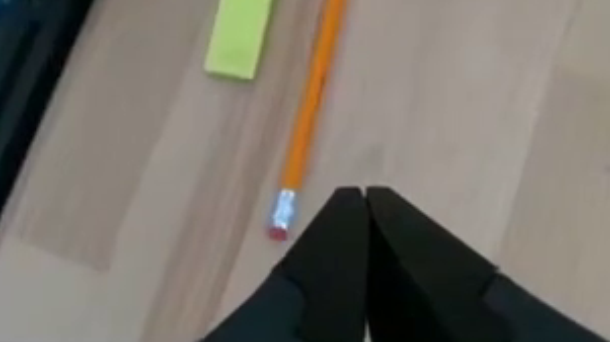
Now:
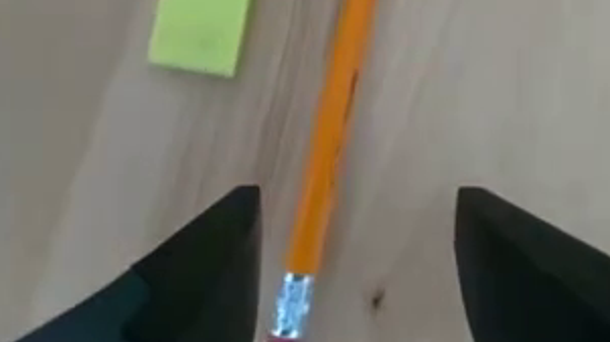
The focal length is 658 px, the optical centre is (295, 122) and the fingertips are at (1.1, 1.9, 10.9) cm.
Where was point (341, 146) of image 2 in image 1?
[314, 118]
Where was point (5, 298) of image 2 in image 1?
[110, 211]
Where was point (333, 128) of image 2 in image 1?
[309, 108]
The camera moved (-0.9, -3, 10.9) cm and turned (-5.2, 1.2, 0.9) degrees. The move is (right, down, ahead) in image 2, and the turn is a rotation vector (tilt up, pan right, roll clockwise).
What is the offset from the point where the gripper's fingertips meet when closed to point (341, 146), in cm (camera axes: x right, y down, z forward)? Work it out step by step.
Match in image 1: (314, 118)
Lens distortion: small
With the camera's turn undone = (314, 118) rotated by (5.2, -1.2, -0.9) degrees = (300, 58)
Parallax in y = 58 - 146 = -88 px
Pixels from centre = 58 - 122 = -64 px
Depth = (focal length * move down - pixels from centre * move ahead) / parallax = (658 * (-3) - (-64) * 10.9) / (-88) = (-1974 - (-697.6)) / (-88) = -1276.4 / (-88) = 14.5 cm
Right of the camera = (x - centre x) * depth / focal length = (341 - 295) * 14.5 / 658 = 1.0 cm
Down from the camera = (y - centre y) * depth / focal length = (146 - 122) * 14.5 / 658 = 0.5 cm
Offset = (right, down, depth) - fingertips = (1.0, 0.5, 14.5) - (1.1, 1.9, 10.9) = (-0.1, -1.4, 3.6) cm
Would the fingertips close on that exact spot? no
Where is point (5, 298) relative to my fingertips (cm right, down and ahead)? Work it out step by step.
Match in image 1: (110, 211)
Lens distortion: small
With the camera's turn undone = (110, 211) rotated by (5.2, -1.2, -0.9) degrees = (98, 154)
Parallax in y = 154 - 298 = -144 px
Pixels from centre = 154 - 122 = 32 px
Depth = (focal length * move down - pixels from centre * move ahead) / parallax = (658 * (-3) - 32 * 10.9) / (-144) = (-1974 - 348.8) / (-144) = -2322.8 / (-144) = 16.1 cm
Right of the camera = (x - centre x) * depth / focal length = (5 - 295) * 16.1 / 658 = -7.1 cm
Down from the camera = (y - centre y) * depth / focal length = (298 - 122) * 16.1 / 658 = 4.3 cm
Offset = (right, down, depth) - fingertips = (-7.1, 4.3, 16.1) - (1.1, 1.9, 10.9) = (-8.2, 2.4, 5.2) cm
Would the fingertips close on that exact spot? no
